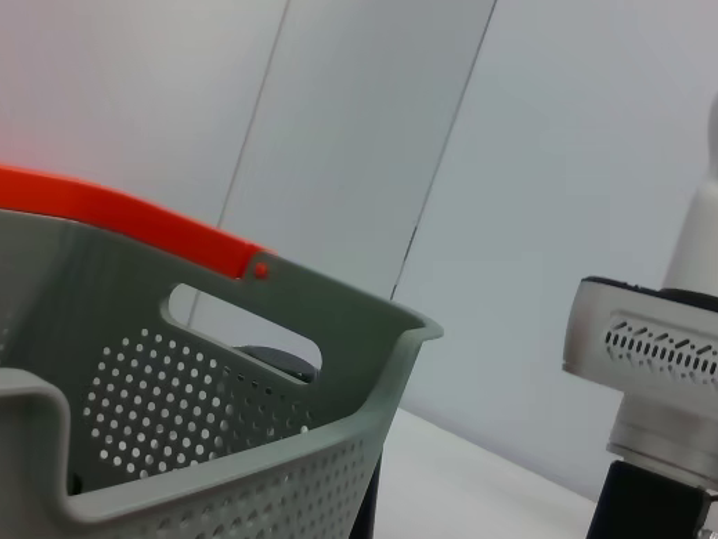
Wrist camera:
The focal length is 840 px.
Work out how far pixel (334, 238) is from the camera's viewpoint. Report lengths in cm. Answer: 83.7 centimeters.
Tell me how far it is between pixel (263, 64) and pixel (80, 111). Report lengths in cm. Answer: 17.7 centimeters.
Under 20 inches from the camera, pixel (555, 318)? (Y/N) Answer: N.
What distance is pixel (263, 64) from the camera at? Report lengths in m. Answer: 0.643 meters.
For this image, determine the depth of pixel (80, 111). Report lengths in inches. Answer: 19.9 inches.
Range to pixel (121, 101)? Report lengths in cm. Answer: 53.1 centimeters.
